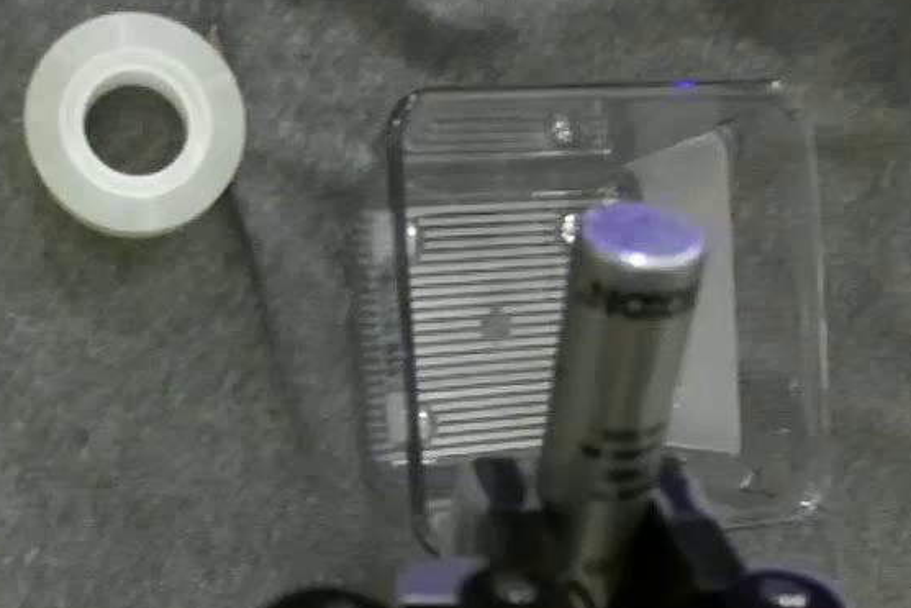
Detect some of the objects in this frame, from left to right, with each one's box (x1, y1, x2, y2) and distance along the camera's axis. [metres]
white tape roll: [25, 11, 246, 236]; 0.294 m
clear plastic container: [354, 80, 831, 549]; 0.333 m
white card: [626, 133, 742, 454]; 0.324 m

